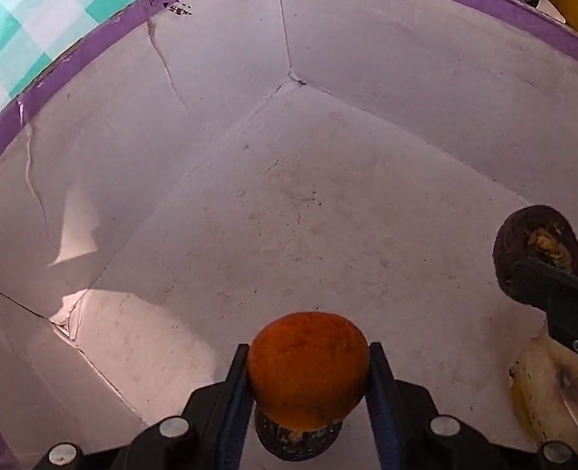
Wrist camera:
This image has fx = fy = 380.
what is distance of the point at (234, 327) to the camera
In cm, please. 19.2 centimetres
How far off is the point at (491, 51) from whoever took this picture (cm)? 16.1 centimetres
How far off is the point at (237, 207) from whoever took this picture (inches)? 8.9 inches
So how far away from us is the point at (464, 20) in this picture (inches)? 6.2 inches
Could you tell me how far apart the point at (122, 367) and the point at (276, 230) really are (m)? 0.117 metres
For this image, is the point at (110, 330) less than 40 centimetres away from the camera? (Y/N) Y
